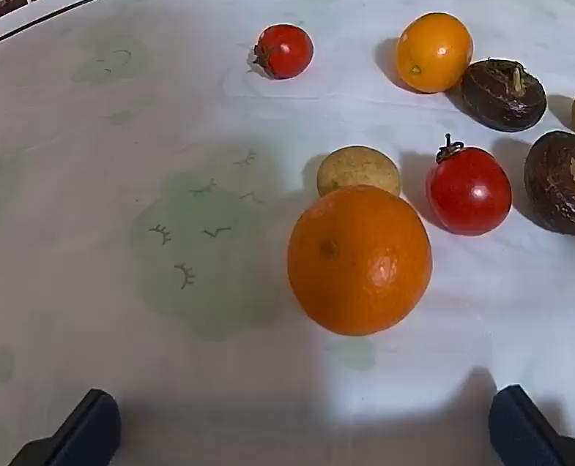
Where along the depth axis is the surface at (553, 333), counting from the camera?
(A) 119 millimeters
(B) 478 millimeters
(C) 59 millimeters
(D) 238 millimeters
A

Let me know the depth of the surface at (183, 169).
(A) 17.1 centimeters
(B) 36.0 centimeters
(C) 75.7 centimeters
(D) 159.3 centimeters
A

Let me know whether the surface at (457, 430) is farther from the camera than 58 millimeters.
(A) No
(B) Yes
B

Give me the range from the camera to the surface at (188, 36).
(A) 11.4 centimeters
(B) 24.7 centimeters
B

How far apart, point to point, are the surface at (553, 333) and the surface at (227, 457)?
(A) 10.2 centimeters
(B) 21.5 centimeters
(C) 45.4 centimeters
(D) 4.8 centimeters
A

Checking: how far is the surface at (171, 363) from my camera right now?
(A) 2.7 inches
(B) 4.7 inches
B

